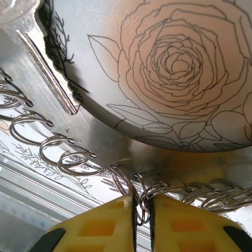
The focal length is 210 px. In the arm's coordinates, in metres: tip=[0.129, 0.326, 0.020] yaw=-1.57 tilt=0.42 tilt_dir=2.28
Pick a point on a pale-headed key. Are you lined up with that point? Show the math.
Pale-headed key: pixel (50, 68)
Going straight down, the gripper lands at: (144, 199)
Gap right in the picture ~ -0.035 m
Gap up in the picture ~ 0.058 m
Picture right, in the arm's axes = (cos(yaw), sin(yaw)) = (cos(-1.57), sin(-1.57)) = (0.001, -1.000)
Picture up, in the arm's axes = (-sin(yaw), cos(yaw)) = (1.000, 0.001)
Move = gap right * picture right + gap up * picture up = -0.035 * (0.001, -1.000) + 0.058 * (1.000, 0.001) = (0.058, 0.035) m
New position = tip + move = (0.129, 0.326) + (0.058, 0.035) = (0.187, 0.361) m
Length of the move = sqrt(0.058**2 + 0.035**2) = 0.068 m
Lined up (within 0.02 m)? 0.068 >= 0.02, so no
